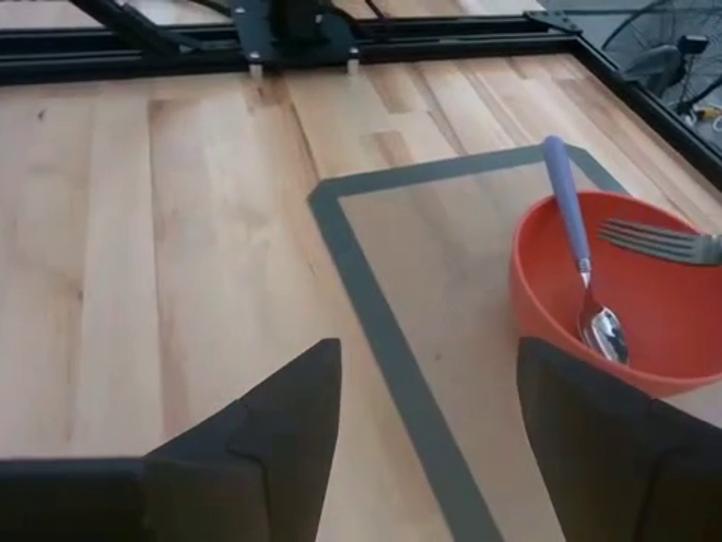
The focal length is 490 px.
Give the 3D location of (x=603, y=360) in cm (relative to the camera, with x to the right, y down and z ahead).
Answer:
(12.9, 4.8, 25.1)

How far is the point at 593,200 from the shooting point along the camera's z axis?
33.3cm

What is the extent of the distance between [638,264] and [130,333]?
35.0cm

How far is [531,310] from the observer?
0.278 meters

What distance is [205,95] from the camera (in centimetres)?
50.3

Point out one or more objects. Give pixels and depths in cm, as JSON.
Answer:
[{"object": "purple-handled spoon", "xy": [573, 249], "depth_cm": 32.2}]

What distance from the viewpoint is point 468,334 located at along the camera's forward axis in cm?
33.8

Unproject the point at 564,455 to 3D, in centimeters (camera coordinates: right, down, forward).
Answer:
(3.5, 3.2, 8.2)

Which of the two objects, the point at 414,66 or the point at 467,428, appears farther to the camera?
the point at 414,66

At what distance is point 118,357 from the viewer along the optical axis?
31.0 centimetres

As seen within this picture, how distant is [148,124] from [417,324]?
1.049 ft

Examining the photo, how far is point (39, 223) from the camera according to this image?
378mm

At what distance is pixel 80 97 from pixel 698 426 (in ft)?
1.838

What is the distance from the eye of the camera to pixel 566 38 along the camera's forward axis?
2.068 ft

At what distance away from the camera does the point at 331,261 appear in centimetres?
37.3

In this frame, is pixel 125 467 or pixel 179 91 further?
pixel 179 91

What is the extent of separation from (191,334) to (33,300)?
0.109 m

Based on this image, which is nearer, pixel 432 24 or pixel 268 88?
pixel 268 88
